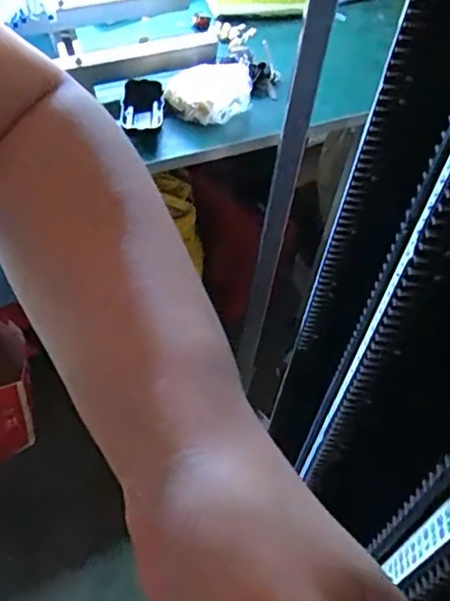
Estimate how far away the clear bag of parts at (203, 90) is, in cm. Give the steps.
Edge pixels: (163, 94), (251, 94)
Physical size ≈ 11.6 cm
Apparent size = 251 − 163 = 88 px
Focal length ≈ 590 px
Depth = focal length × physical size ÷ apparent size = 590 × 11.6 ÷ 88 = 77.8 cm
